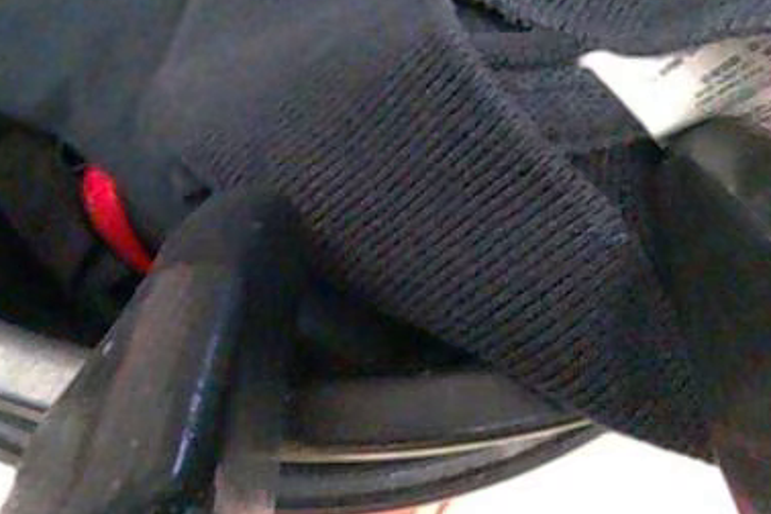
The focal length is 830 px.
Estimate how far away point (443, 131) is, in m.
0.102
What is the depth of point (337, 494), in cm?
12.7
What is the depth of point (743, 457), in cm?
7.8
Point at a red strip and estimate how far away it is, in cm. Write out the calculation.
Position in the image: (103, 202)
Edges: (85, 167), (136, 269)
Apparent size = √((136 - 85)² + (269 - 167)²) = 114 px
Physical size ≈ 3.3 cm
Depth = focal length × physical size / apparent size = 830 × 3.3 / 114 = 24.0 cm
